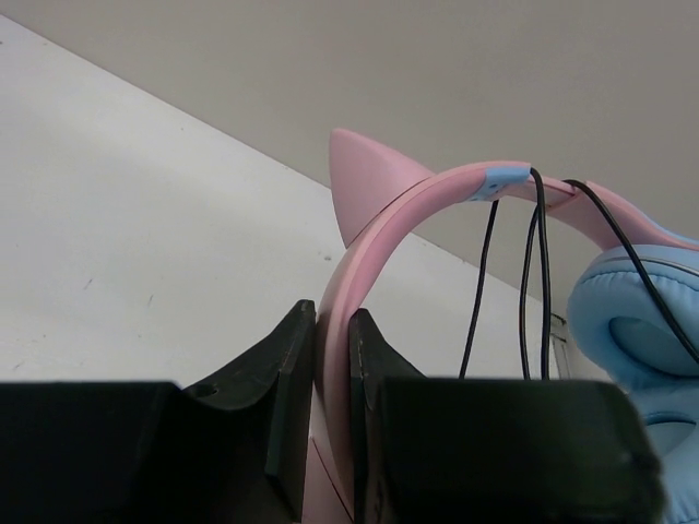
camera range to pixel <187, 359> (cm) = 47
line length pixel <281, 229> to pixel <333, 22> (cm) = 28
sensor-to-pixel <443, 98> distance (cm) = 58
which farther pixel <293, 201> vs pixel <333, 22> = pixel <293, 201>
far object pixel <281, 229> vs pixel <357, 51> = pixel <281, 229>
